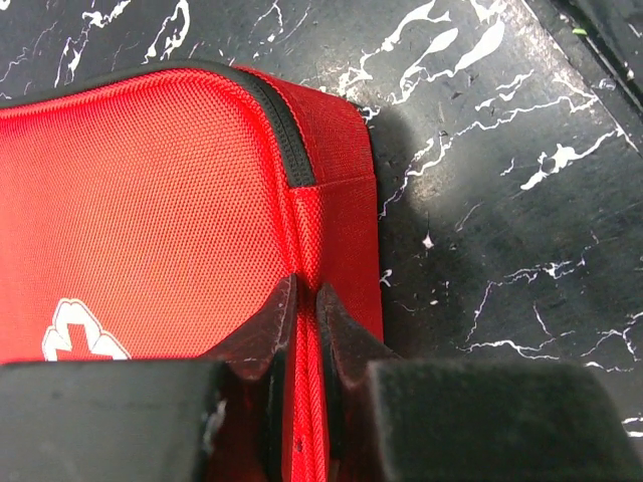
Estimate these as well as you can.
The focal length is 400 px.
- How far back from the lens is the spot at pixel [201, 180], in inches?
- Estimated at 5.8 in.
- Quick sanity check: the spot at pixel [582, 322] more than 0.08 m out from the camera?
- yes
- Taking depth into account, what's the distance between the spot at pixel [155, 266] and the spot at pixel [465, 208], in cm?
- It's about 15.2 cm.
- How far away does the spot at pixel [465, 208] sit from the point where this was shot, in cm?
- Approximately 20.2 cm.
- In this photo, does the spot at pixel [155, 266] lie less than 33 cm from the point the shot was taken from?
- yes
